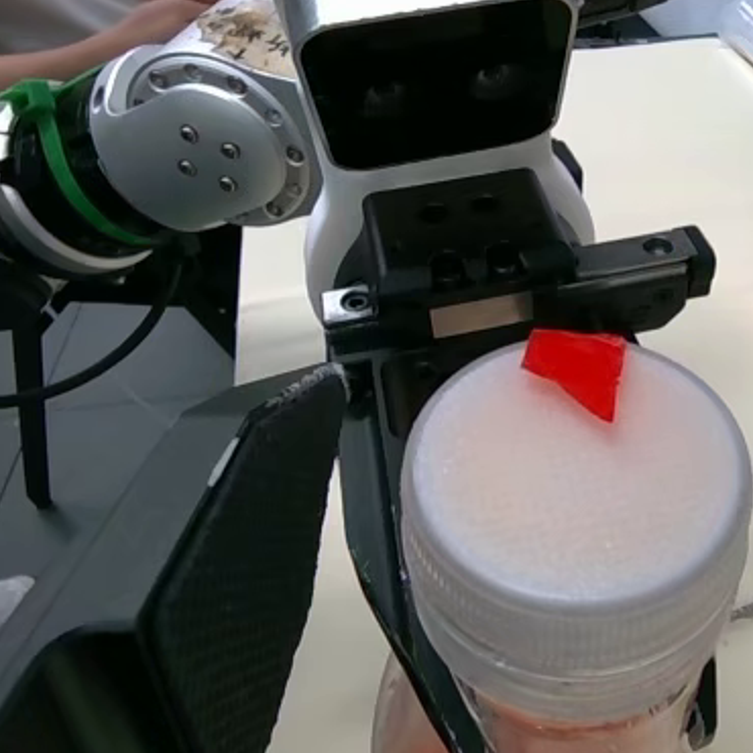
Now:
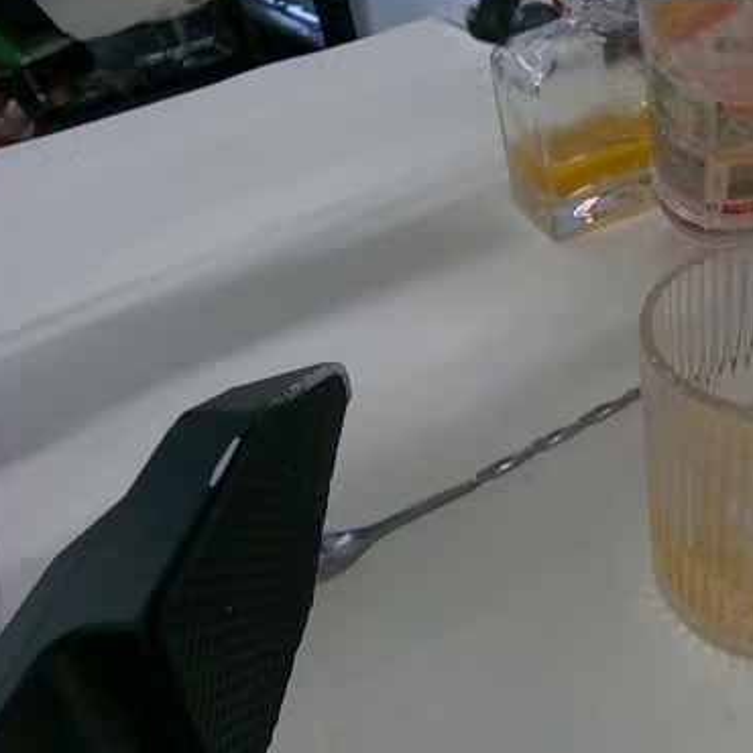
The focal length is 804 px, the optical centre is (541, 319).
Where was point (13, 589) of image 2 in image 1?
hidden
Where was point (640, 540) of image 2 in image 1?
out of view
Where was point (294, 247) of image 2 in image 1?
hidden
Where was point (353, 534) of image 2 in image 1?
hidden
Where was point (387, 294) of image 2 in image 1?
hidden
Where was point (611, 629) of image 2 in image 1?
out of view
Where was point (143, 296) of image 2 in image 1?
hidden
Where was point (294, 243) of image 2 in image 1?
hidden
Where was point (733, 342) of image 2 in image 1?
out of view
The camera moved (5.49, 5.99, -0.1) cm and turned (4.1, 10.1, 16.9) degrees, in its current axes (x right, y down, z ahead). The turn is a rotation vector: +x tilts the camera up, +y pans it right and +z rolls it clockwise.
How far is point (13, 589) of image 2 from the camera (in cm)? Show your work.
Same point in image 1: hidden, so can't triangulate
Estimated depth ≈ 25.8 cm
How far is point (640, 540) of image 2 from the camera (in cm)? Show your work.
Same point in image 1: out of view, so can't triangulate
Estimated depth ≈ 25.3 cm
